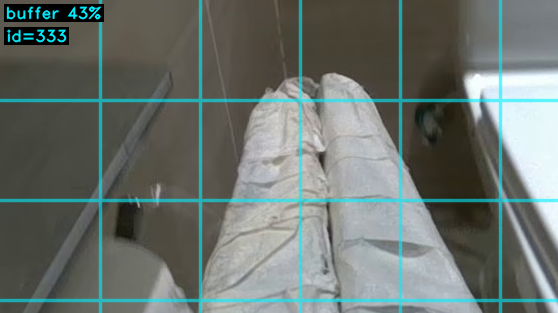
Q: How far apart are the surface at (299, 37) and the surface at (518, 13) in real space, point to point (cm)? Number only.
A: 41.6
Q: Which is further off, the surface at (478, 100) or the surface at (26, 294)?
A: surface at (478, 100)
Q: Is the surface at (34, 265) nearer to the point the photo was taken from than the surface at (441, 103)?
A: yes
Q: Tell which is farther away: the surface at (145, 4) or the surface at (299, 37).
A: surface at (299, 37)
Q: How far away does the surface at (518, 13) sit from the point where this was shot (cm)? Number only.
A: 74.4
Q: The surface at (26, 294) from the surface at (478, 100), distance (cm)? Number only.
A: 64.1
